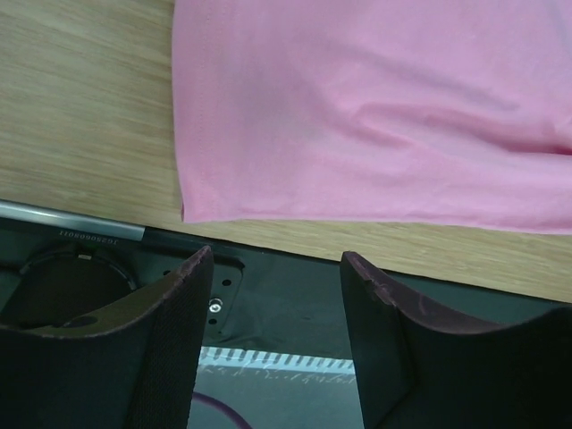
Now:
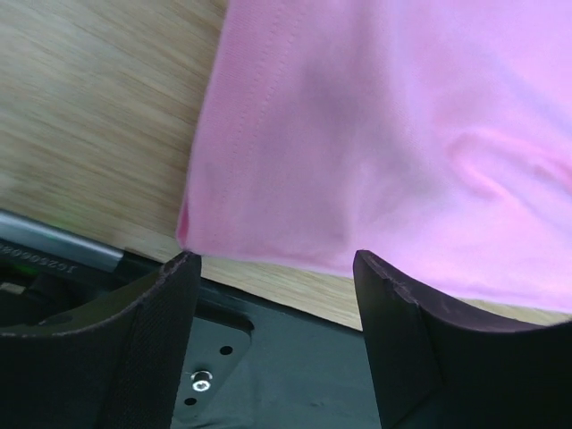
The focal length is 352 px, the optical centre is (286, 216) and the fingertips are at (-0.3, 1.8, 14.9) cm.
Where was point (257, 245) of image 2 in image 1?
[234, 209]
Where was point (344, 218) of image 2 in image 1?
[291, 180]
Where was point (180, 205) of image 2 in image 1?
[175, 192]
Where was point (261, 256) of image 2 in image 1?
[239, 215]
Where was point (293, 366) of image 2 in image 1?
[280, 290]
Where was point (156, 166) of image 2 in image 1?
[153, 169]
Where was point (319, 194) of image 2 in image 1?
[268, 167]
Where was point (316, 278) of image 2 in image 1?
[280, 225]
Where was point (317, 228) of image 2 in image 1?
[273, 190]
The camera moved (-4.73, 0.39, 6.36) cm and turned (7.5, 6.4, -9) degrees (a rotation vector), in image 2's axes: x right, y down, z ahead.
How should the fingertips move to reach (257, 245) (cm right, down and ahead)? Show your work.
In image 1: (234, 209)
Lens distortion: small
Corrected for the turn = (234, 209) rotated by (-7.5, -6.4, 9) degrees = (191, 244)
Parallax in x = 191 - 257 = -66 px
Pixels from centre = 191 - 286 = -95 px
Depth = (focal length * move right - pixels from centre * move ahead) / parallax = (352 * (-4.73) - (-95) * 6.36) / (-66) = (-1664.96 - (-604.2)) / (-66) = -1060.76 / (-66) = 16.1 cm
Right of the camera = (x - centre x) * depth / focal length = (257 - 286) * 16.1 / 352 = -1.3 cm
Down from the camera = (y - centre y) * depth / focal length = (245 - 216) * 16.1 / 352 = 1.3 cm
From the fingertips = (right, down, depth) - fingertips = (-1.3, 1.3, 16.1) - (-0.3, 1.8, 14.9) = (-1.0, -0.5, 1.2) cm
Is that point where the fingertips would close? maybe
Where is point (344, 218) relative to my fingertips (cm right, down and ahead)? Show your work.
In image 1: (291, 180)
Lens distortion: small
Corrected for the turn = (291, 180) rotated by (-7.5, -6.4, 9) degrees = (254, 224)
Parallax in x = 254 - 344 = -90 px
Pixels from centre = 254 - 286 = -32 px
Depth = (focal length * move right - pixels from centre * move ahead) / parallax = (352 * (-4.73) - (-32) * 6.36) / (-90) = (-1664.96 - (-203.52)) / (-90) = -1461.44 / (-90) = 16.2 cm
Right of the camera = (x - centre x) * depth / focal length = (344 - 286) * 16.2 / 352 = 2.7 cm
Down from the camera = (y - centre y) * depth / focal length = (218 - 216) * 16.2 / 352 = 0.1 cm
From the fingertips = (right, down, depth) - fingertips = (2.7, 0.1, 16.2) - (-0.3, 1.8, 14.9) = (3.0, -1.7, 1.3) cm
Is that point where the fingertips would close? no
